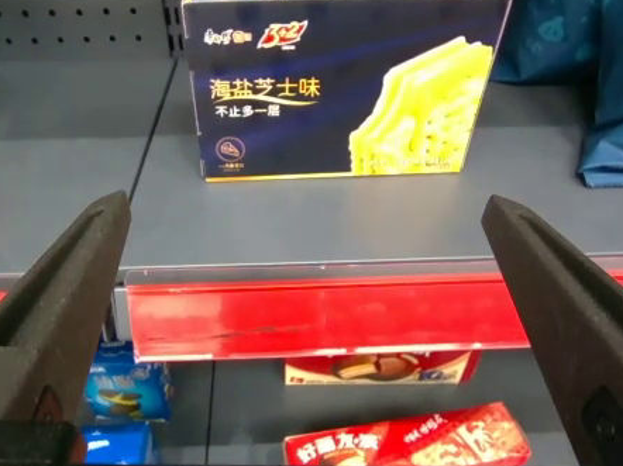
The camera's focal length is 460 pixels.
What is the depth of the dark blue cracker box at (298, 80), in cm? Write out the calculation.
Physical size ≈ 16.3 cm
Endpoints: (192, 84), (487, 73)
Apparent size = √((487 − 192)² + (84 − 73)²) = 295 px
Distance from the camera = focal length × physical size ÷ apparent size = 460 × 16.3 ÷ 295 = 25.4 cm
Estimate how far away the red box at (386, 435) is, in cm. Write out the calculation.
Physical size ≈ 22.5 cm
Endpoints: (305, 435), (523, 435)
Apparent size = 523 − 305 = 218 px
Distance from the camera = focal length × physical size ÷ apparent size = 460 × 22.5 ÷ 218 = 47.5 cm
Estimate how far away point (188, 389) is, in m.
0.630
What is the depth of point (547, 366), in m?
0.095
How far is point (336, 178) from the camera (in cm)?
29.4
